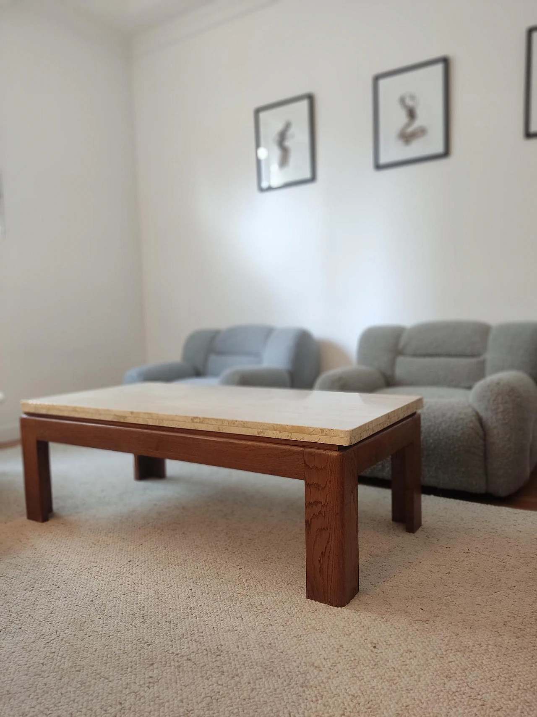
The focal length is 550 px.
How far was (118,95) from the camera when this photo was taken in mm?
4477

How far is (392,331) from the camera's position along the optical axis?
3.07 meters

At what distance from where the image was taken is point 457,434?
2117mm

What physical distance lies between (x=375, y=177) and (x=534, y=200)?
0.94 meters

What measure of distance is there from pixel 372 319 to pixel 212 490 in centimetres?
165

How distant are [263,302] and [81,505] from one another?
2134 mm

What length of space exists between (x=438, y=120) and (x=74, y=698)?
318cm

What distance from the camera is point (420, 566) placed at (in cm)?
159

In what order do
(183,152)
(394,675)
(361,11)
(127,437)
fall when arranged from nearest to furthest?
(394,675) → (127,437) → (361,11) → (183,152)

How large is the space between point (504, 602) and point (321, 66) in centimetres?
332

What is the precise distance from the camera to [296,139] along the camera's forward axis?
369cm

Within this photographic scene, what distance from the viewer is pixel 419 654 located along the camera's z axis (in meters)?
1.18

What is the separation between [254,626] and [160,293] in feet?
11.9

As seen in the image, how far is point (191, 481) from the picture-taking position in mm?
2512

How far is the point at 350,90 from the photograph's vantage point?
3.45 m

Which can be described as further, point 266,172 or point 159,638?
point 266,172

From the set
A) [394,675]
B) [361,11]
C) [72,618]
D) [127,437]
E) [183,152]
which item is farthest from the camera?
[183,152]

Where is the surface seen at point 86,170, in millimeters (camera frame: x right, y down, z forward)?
(-1403, -1446, 4219)

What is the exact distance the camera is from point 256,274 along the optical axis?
4.01m

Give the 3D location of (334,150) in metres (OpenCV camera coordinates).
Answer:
(0.43, -1.35, 3.55)

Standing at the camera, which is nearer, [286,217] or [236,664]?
[236,664]

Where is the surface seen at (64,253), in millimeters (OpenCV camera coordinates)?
(-1505, -778, 4051)
